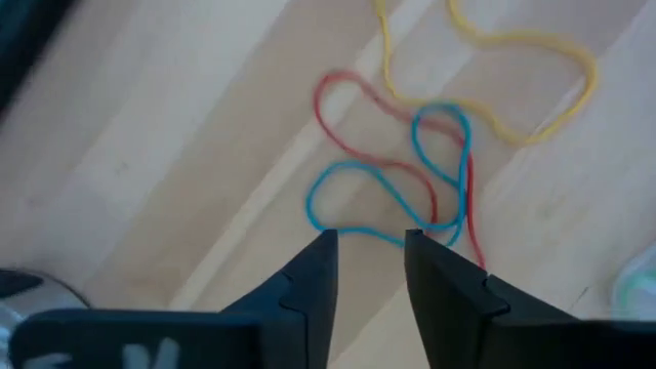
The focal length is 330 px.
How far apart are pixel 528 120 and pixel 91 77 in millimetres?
242

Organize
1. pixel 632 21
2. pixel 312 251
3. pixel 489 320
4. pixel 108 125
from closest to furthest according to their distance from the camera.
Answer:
pixel 489 320
pixel 312 251
pixel 632 21
pixel 108 125

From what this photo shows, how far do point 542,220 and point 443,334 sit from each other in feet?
0.414

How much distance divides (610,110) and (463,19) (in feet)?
0.279

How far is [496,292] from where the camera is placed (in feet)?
0.213

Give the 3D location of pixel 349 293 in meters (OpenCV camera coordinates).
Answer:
(0.010, 0.058, 0.182)

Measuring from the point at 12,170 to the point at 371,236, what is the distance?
219 millimetres

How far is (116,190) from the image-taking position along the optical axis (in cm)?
19.3

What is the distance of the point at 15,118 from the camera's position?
0.647 feet

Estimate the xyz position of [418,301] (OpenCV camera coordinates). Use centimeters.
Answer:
(2.4, 3.1, 9.1)

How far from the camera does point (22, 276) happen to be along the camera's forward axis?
0.191 m

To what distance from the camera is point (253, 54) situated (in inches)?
7.10

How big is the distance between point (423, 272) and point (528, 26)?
5.89 inches

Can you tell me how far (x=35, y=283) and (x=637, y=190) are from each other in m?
0.328

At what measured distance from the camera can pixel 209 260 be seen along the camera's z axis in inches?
7.47

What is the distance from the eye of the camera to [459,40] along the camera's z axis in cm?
16.9

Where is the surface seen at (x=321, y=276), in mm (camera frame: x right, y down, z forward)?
(-2, 19, 73)

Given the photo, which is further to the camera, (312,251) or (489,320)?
(312,251)

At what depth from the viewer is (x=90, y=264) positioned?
7.78 inches

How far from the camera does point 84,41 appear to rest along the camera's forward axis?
0.623 ft

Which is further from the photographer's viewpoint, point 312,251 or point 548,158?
point 548,158

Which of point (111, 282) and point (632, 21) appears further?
point (111, 282)

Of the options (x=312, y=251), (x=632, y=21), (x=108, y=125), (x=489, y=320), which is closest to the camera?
(x=489, y=320)
